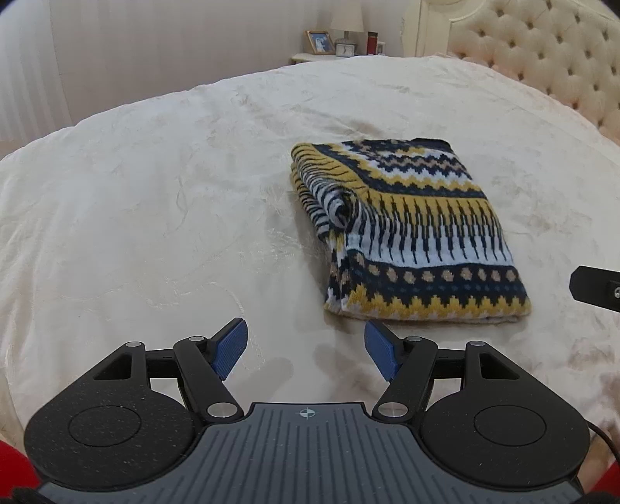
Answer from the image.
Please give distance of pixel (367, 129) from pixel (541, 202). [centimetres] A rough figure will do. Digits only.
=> 32
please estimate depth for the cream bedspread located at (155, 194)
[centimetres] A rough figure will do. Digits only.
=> 32
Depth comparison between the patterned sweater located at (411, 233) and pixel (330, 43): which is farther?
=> pixel (330, 43)
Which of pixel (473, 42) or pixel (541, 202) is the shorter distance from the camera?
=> pixel (541, 202)
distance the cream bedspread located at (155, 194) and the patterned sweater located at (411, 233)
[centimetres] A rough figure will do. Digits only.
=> 30
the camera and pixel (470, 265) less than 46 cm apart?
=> Yes.
